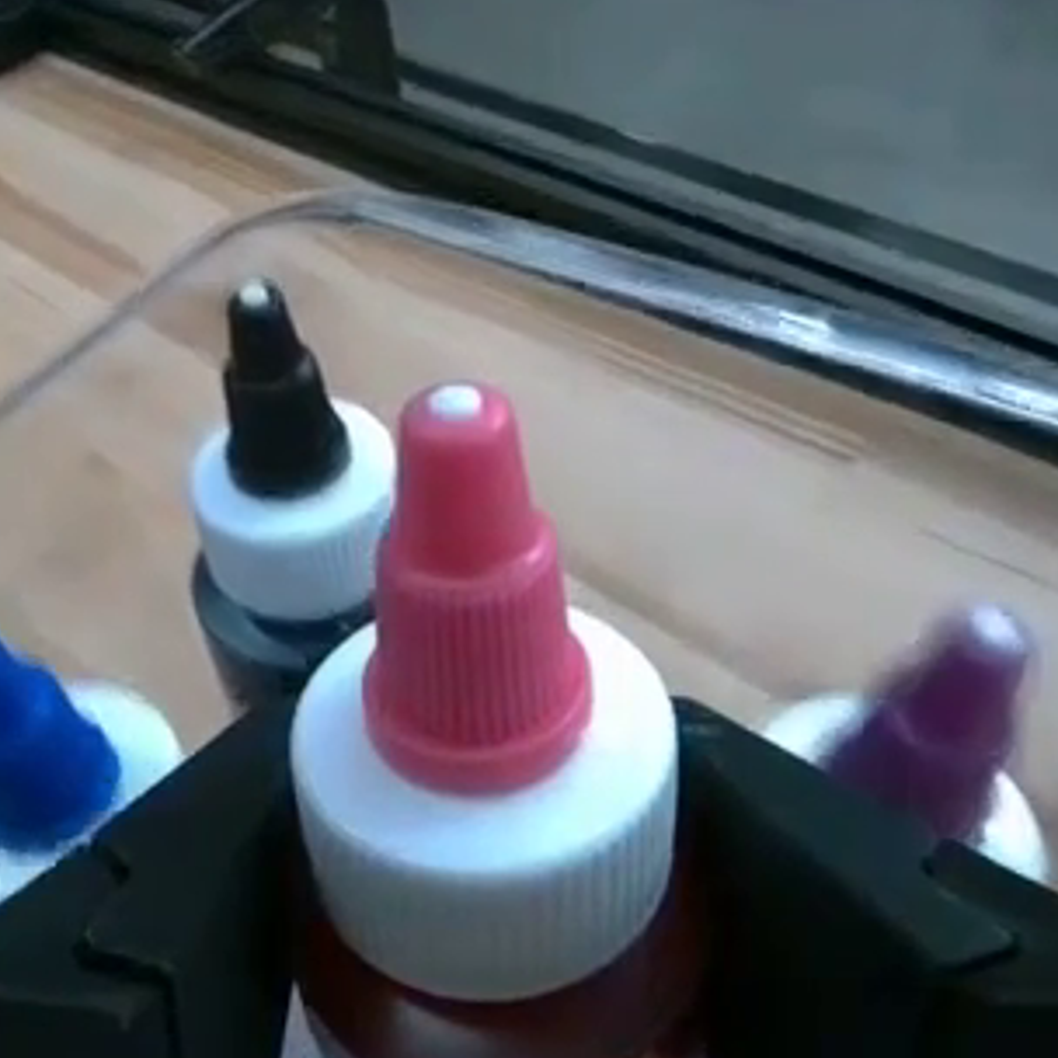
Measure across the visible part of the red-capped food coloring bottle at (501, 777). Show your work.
Actual span ≈ 2.5 cm
Edges: (297, 784), (676, 772)
Apparent span = √((676 - 297)² + (784 - 772)²) = 379 px
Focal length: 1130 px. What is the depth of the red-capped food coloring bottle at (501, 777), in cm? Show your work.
Depth = focal length · actual span / apparent span = 1130 · 2.5 / 379 = 7.5 cm
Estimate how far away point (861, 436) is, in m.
0.269
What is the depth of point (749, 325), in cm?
29.8
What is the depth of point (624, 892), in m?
0.074
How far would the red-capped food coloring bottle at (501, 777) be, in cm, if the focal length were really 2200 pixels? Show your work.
Depth = focal length · actual span / apparent span = 2200 · 2.5 / 379 = 14.5 cm
